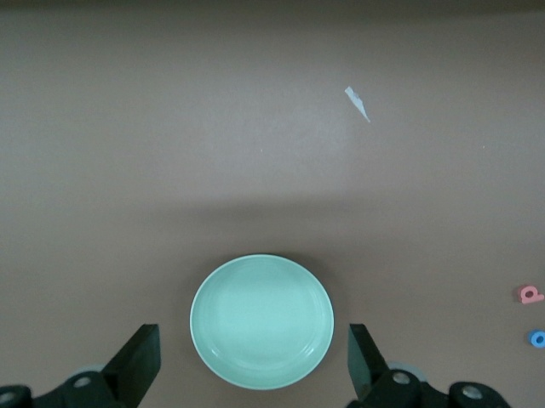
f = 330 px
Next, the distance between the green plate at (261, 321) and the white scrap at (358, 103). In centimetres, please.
Just about 33.2 centimeters.

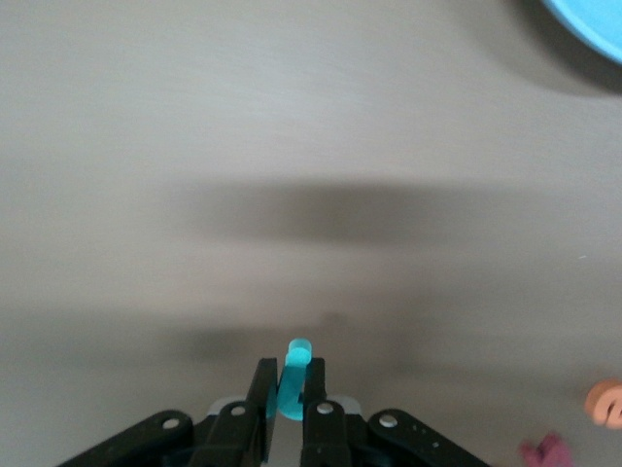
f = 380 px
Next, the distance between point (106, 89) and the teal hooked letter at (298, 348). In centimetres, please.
Just about 15.1 centimeters.

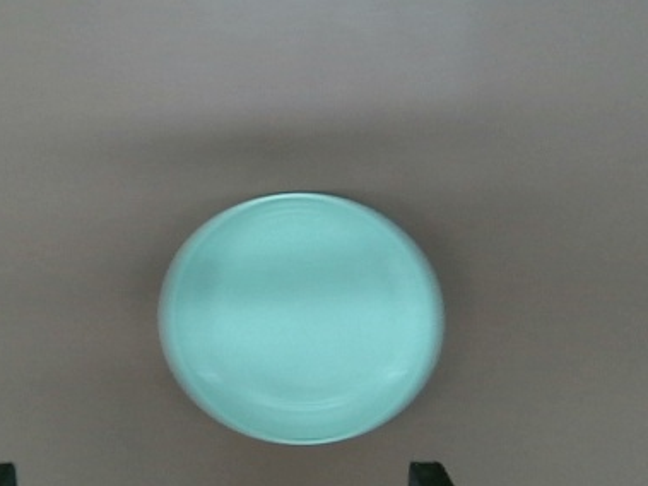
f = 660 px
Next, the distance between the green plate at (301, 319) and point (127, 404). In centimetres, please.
Just about 16.3 centimeters.

